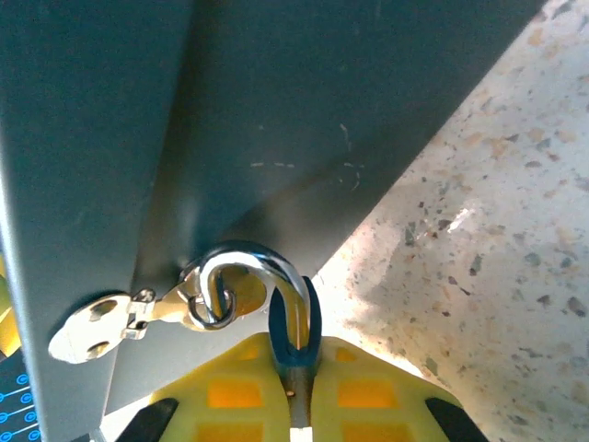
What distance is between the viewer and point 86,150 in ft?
0.152

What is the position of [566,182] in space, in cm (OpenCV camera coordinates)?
(4.7, -0.7, 6.2)

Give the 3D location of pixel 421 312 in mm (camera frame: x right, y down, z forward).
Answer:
(31, 22, 90)

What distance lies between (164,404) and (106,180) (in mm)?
39

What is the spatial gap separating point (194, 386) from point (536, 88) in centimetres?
8.3

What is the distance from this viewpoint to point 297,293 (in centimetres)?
7.2

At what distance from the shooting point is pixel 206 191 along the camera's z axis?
0.064 metres

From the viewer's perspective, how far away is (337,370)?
74 mm

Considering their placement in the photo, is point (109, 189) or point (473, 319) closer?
point (109, 189)

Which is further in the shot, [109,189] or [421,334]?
[421,334]

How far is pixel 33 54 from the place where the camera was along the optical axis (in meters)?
0.035

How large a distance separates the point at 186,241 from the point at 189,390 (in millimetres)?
28

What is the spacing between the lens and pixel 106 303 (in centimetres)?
7.0

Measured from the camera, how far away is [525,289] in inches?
2.74

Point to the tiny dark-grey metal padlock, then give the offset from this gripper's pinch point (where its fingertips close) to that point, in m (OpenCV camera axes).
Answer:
[296, 343], offset (-0.001, -0.010, -0.018)

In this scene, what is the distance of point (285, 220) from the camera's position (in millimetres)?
85

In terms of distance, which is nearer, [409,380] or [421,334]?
[409,380]

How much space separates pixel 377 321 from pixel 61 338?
0.077 metres
